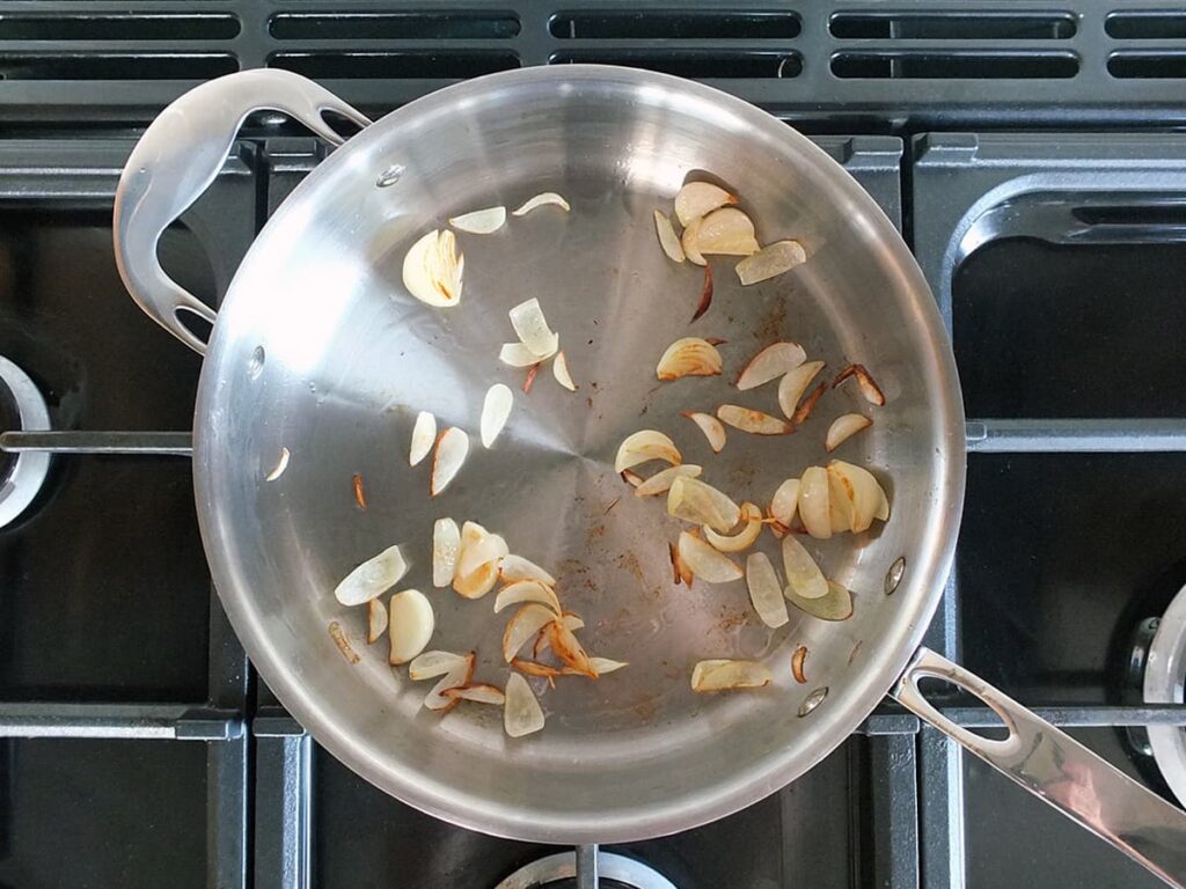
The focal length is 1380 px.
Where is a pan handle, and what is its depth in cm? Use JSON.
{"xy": [193, 168], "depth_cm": 49.6}
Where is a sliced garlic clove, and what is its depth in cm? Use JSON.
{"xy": [730, 675], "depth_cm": 56.6}
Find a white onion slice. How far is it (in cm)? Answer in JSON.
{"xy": [434, 269], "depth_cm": 58.1}
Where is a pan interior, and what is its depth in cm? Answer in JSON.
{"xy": [557, 447], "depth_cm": 58.1}
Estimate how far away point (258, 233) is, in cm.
53.9
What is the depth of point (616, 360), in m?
0.585
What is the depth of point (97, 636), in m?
0.552
